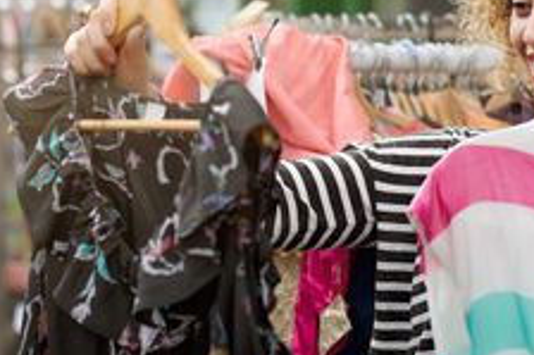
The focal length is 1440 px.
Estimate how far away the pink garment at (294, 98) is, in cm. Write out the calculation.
Edge pixels: (194, 43), (372, 130)
Actual size ~ 34.0 cm
Apparent size = sqrt((372 - 194)**2 + (130 - 43)**2) = 198 px
Depth = focal length * actual size / apparent size = 1440 * 34.0 / 198 = 247.3 cm
